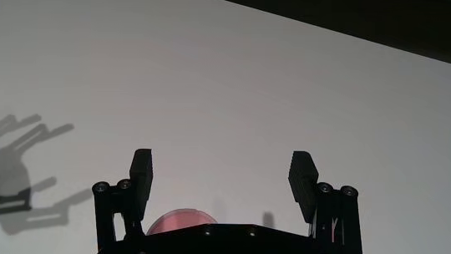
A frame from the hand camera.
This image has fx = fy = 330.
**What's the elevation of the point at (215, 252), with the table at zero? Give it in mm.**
174

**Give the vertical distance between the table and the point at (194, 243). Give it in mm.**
174

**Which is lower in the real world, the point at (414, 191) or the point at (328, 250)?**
point at (414, 191)

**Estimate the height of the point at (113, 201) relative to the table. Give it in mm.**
156

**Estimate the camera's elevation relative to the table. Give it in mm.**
291

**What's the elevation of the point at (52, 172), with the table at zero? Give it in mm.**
0

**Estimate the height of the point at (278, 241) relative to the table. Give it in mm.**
168

